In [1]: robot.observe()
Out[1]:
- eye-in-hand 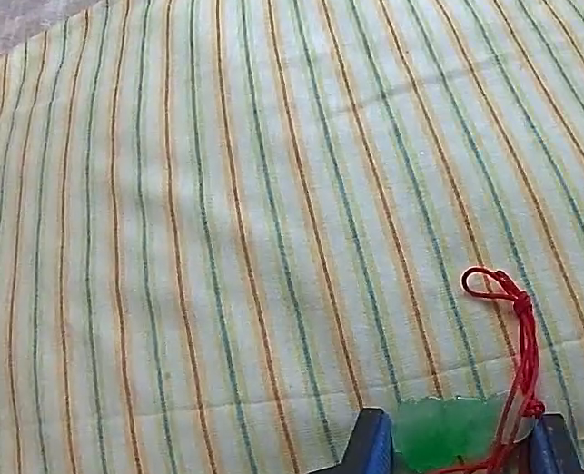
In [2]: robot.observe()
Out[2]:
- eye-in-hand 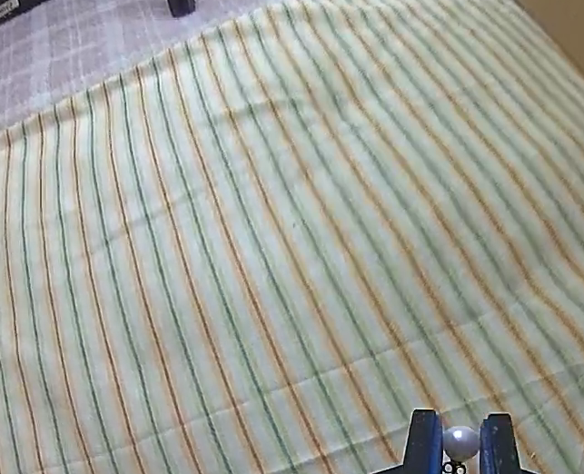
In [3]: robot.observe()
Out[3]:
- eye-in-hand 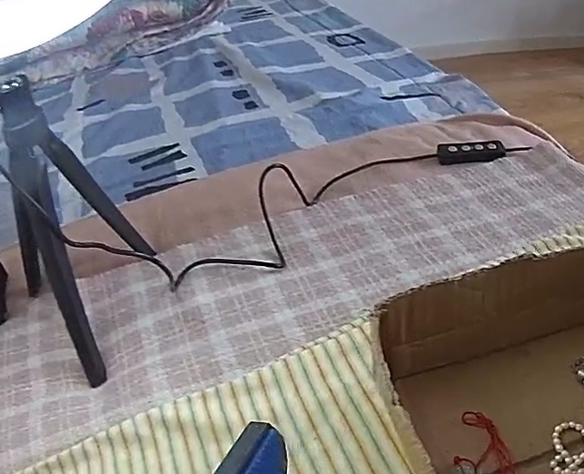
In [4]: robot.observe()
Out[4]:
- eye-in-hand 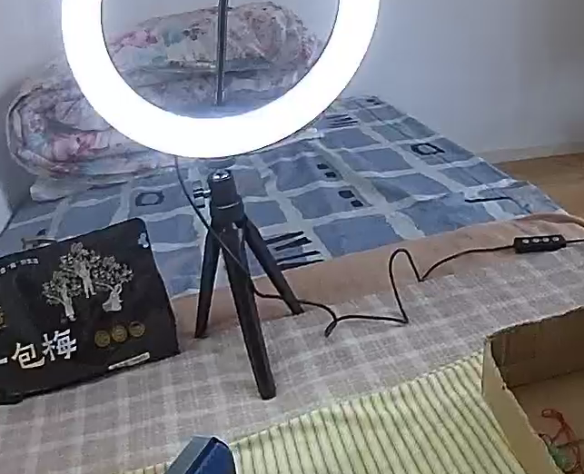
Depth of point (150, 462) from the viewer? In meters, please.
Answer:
0.436 meters
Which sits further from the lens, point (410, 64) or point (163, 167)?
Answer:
point (410, 64)
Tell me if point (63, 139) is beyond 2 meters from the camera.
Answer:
no
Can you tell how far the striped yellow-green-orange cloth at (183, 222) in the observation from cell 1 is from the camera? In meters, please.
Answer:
0.150 meters
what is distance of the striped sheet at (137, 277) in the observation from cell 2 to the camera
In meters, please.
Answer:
0.204 meters
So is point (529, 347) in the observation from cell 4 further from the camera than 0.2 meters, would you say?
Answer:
yes
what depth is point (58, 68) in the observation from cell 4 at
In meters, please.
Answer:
1.077 meters
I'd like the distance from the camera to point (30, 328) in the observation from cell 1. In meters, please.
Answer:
0.145 meters
